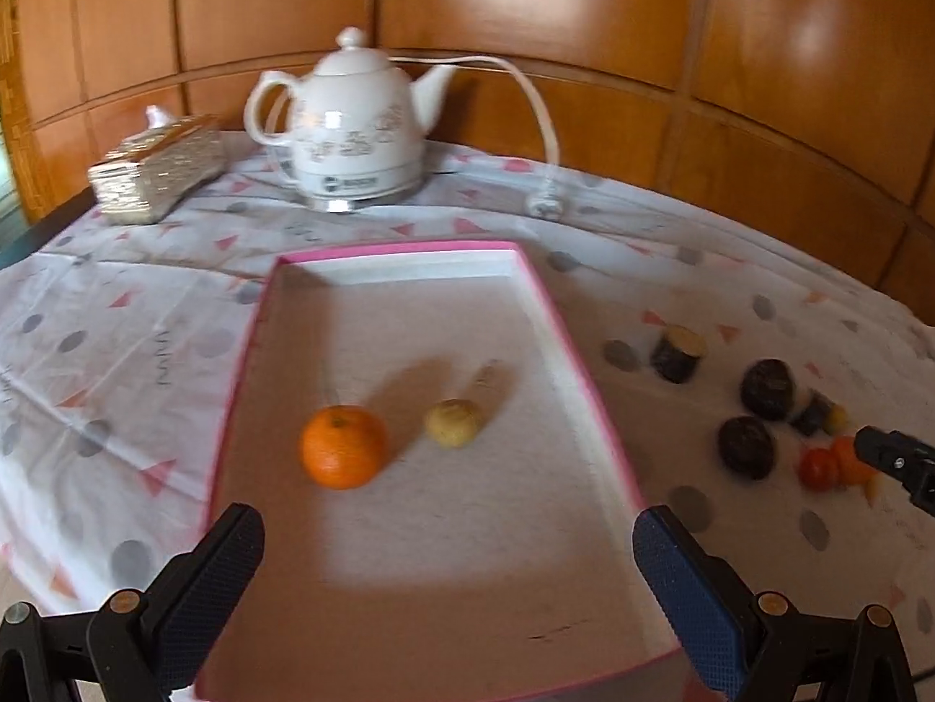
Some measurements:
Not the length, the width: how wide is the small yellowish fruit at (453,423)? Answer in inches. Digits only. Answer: 1
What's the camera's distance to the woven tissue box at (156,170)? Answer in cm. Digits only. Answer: 42
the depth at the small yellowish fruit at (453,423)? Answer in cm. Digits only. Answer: 22
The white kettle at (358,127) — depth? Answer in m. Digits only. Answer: 0.38
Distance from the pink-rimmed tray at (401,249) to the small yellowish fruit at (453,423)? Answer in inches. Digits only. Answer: 6
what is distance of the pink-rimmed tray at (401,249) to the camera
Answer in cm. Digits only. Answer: 33
